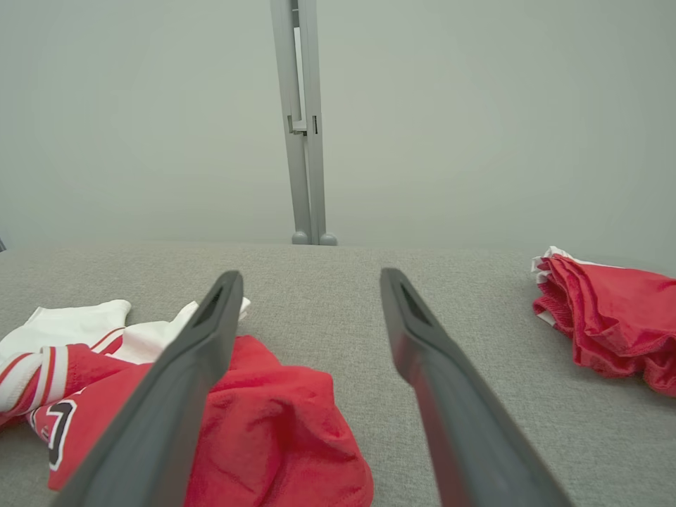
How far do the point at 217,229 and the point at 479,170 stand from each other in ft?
1.964

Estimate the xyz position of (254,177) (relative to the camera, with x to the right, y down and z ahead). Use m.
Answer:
(-0.187, -0.173, 0.771)

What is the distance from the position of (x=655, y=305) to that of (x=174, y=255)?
52.9cm

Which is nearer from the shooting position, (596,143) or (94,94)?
(596,143)

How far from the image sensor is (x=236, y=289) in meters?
0.100

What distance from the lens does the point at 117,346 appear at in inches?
11.99

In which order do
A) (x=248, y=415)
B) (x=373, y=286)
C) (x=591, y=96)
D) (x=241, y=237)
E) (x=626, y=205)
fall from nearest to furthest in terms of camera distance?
(x=248, y=415), (x=373, y=286), (x=591, y=96), (x=626, y=205), (x=241, y=237)

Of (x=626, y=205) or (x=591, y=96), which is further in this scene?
(x=626, y=205)

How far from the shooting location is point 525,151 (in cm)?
66.9

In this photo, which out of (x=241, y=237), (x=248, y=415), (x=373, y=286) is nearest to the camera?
(x=248, y=415)

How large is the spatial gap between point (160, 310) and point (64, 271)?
0.711 ft

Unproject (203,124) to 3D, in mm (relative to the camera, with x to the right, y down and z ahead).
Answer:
(-289, -279, 725)

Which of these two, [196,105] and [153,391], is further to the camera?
[196,105]

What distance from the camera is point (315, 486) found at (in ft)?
0.625

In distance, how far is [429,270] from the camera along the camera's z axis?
0.437 meters

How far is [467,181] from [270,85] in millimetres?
430

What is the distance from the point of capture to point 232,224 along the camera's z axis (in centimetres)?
83.7

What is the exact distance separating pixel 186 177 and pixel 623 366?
809 millimetres

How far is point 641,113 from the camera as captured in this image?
61.6 cm

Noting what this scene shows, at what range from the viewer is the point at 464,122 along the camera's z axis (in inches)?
25.86

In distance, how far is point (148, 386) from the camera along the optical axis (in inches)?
2.58

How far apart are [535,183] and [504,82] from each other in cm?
19.7

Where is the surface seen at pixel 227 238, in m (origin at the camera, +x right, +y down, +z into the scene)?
(-0.278, -0.038, 0.860)
